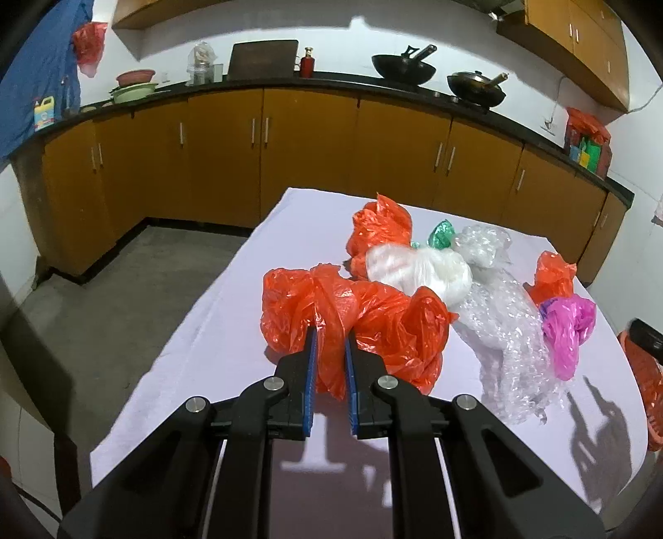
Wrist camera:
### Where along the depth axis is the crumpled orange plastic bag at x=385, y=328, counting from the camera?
12.2cm

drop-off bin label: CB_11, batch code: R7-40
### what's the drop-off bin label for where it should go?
CB_11

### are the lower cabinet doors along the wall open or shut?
they're shut

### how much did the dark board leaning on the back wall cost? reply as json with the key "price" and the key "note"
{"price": null, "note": "can't tell from the photo"}

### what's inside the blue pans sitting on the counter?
the pans are black, not blue

